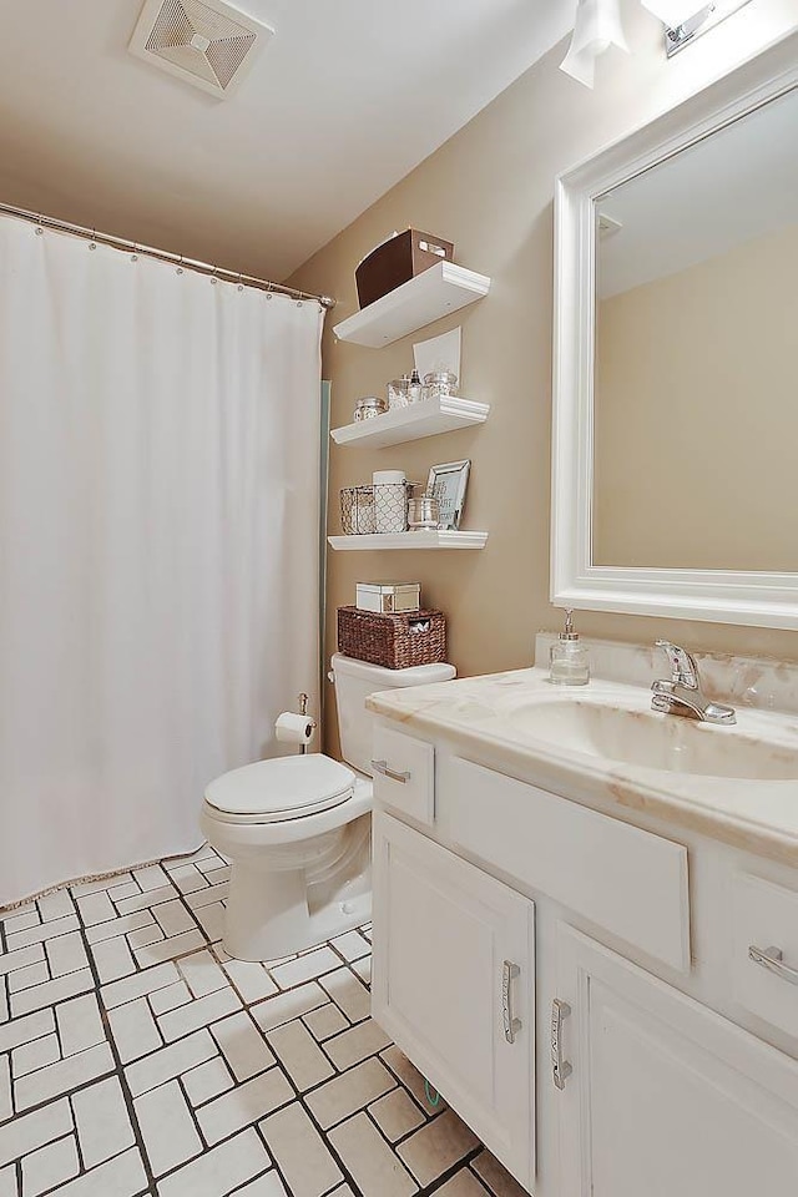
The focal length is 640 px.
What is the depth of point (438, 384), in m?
1.749
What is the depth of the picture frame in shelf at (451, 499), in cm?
178.4
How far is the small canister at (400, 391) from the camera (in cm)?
185.6
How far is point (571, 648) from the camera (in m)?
1.353
